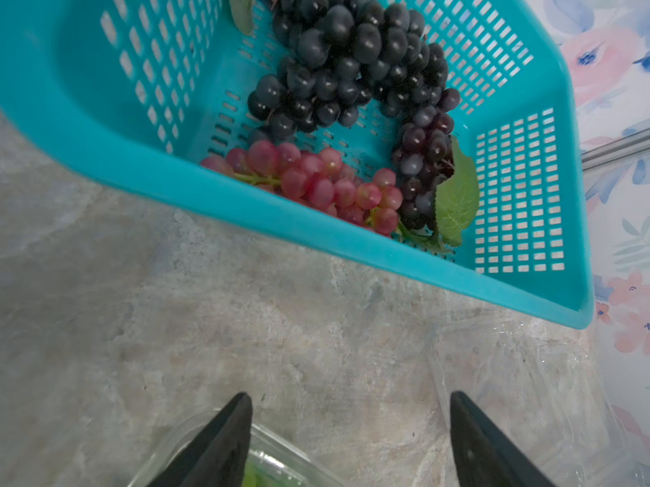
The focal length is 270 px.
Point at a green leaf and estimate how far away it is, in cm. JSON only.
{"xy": [456, 201], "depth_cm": 21.3}
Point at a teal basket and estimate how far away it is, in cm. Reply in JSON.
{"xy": [123, 82], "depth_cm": 10.2}
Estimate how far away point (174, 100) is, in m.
0.146
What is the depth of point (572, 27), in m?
0.387
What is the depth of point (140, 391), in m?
0.145
